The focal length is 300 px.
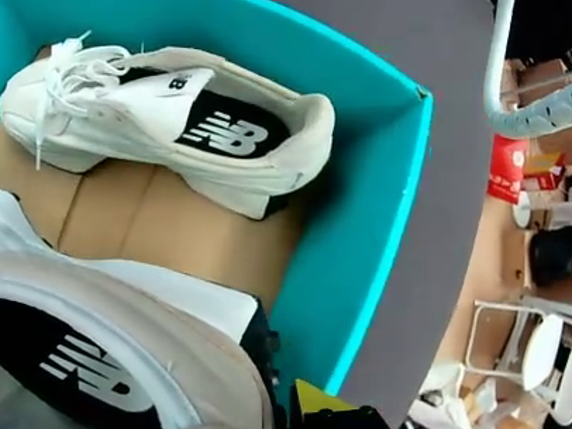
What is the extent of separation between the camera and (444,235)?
13.17 inches

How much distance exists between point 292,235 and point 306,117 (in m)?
0.133

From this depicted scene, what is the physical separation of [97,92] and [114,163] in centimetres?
9.2

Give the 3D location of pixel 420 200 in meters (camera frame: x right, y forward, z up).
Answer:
(0.157, 0.326, 0.021)

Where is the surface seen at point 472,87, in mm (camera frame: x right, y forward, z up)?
(295, 378, 216)

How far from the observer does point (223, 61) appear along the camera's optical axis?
0.568 feet

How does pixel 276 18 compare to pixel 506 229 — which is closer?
pixel 276 18

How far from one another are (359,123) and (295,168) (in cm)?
8.5

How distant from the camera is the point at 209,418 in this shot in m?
0.057

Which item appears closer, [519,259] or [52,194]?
[52,194]

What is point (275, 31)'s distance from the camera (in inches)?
6.32

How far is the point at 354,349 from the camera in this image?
13.9 centimetres

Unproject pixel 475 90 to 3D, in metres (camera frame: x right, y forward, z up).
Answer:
(0.301, 0.380, 0.213)

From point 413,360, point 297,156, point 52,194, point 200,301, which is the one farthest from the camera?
point 413,360

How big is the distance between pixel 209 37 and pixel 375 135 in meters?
0.140

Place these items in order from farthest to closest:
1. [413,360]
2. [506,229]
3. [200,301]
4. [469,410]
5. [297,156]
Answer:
[506,229], [469,410], [413,360], [297,156], [200,301]

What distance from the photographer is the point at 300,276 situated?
0.234 meters

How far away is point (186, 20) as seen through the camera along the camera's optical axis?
6.58 inches

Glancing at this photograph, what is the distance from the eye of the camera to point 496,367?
1.379 m

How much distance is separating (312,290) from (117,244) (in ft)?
0.558

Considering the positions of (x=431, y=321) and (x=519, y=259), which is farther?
(x=519, y=259)

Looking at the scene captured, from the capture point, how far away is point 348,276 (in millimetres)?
167

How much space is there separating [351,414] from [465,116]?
0.433 metres
